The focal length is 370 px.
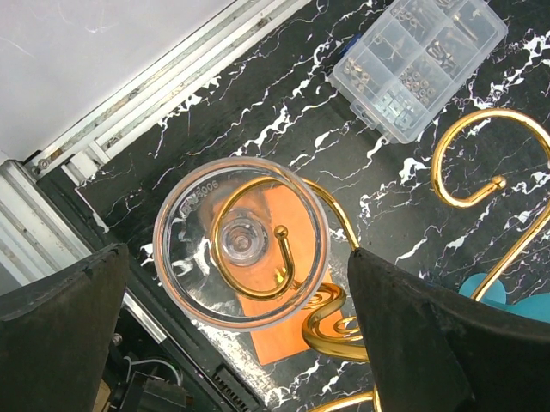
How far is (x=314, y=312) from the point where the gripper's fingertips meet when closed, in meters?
0.17

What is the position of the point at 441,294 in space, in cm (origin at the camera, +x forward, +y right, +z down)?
(9.8, 4.2, 2.3)

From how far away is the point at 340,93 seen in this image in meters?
0.50

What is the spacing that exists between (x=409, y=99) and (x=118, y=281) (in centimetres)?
43.7

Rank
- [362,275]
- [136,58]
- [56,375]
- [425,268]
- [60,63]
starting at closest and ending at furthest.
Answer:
1. [56,375]
2. [362,275]
3. [60,63]
4. [136,58]
5. [425,268]

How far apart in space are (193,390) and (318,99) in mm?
413

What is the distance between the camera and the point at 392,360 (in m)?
0.11

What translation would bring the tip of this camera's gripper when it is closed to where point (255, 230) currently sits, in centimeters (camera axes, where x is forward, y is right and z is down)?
(0.6, 0.7, -0.9)

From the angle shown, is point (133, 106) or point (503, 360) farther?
point (133, 106)

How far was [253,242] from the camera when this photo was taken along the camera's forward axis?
0.506ft

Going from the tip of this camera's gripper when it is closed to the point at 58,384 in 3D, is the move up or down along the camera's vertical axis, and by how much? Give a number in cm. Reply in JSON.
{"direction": "down", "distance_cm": 2.6}

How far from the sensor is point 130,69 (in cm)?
44.8

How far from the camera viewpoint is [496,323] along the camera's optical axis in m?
0.08

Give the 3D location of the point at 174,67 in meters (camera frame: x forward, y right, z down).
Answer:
(0.476, -0.132, -0.181)

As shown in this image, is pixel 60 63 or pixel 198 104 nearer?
pixel 60 63

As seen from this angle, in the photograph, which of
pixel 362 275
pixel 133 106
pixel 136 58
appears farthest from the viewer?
pixel 133 106

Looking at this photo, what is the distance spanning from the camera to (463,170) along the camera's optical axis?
1.765 ft

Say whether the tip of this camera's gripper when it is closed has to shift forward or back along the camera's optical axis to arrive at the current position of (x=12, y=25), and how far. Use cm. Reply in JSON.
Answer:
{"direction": "forward", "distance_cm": 9.7}

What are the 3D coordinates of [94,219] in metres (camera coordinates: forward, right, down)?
(0.445, -0.226, 0.017)

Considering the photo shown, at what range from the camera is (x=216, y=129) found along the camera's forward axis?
46.7cm

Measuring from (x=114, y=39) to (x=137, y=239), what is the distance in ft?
0.75

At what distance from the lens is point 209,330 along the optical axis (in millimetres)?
471

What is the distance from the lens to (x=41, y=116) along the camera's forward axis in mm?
388

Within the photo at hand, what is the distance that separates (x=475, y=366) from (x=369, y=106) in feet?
1.42

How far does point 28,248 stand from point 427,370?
1.563ft

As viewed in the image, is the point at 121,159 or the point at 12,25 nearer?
the point at 12,25

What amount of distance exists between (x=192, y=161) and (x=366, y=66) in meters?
0.24
